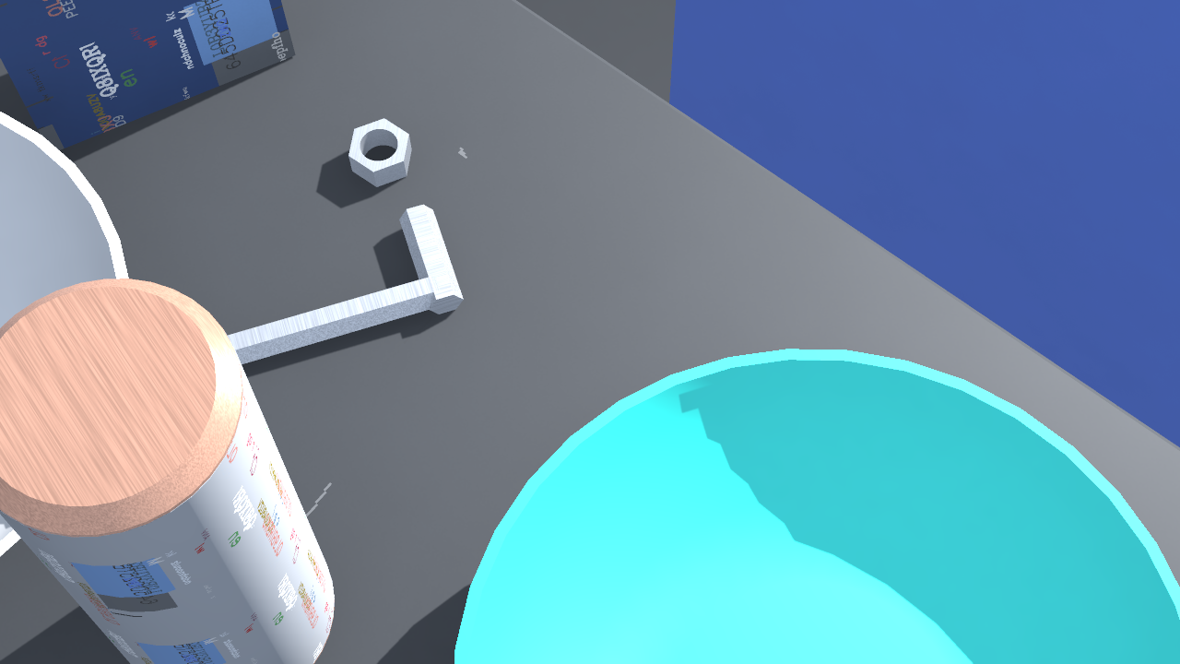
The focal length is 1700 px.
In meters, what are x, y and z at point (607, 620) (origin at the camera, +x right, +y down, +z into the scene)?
(0.004, 0.072, 0.426)

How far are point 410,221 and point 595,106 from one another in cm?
6.9

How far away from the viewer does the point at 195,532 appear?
32.4 cm

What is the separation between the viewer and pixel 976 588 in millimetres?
430

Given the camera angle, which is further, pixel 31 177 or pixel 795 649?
pixel 31 177

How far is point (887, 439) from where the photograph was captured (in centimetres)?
43.5

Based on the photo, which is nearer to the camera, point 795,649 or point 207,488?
point 207,488

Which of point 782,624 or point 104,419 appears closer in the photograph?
point 104,419

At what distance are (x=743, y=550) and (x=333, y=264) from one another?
142 millimetres

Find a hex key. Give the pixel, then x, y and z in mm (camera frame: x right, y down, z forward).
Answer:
[371, 307], at (-60, -7, 466)

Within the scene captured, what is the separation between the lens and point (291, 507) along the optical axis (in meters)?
0.372

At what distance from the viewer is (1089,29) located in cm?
79.0

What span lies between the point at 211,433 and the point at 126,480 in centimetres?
1.7

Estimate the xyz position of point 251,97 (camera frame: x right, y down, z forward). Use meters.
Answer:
(-0.101, -0.070, 0.508)

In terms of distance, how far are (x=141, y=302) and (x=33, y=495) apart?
0.138 ft

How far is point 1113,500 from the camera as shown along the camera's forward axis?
0.410 metres

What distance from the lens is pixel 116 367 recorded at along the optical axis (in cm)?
31.9

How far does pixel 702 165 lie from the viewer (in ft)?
1.630
